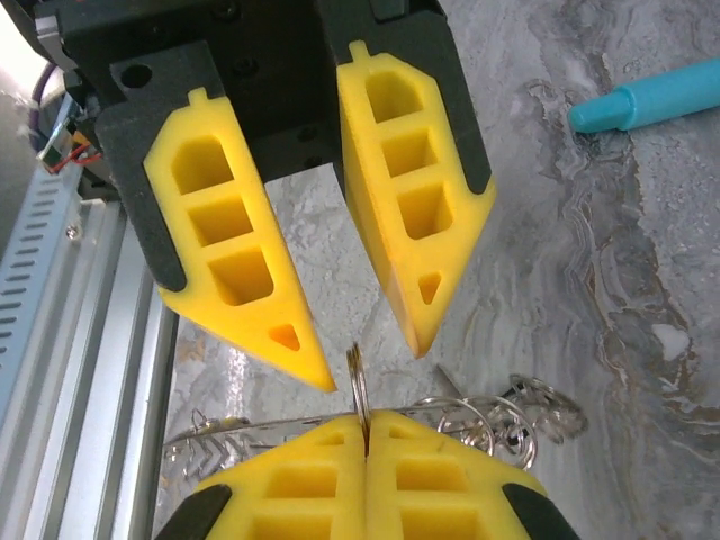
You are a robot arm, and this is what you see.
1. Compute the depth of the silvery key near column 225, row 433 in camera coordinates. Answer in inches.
9.5
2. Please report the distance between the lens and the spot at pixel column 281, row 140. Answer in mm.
132
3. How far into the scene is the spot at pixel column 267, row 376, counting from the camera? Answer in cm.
25.7
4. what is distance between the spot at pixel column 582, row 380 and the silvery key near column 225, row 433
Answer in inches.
7.8
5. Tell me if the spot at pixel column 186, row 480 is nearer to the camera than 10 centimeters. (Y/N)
N
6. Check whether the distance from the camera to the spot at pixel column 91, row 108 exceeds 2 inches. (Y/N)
Y
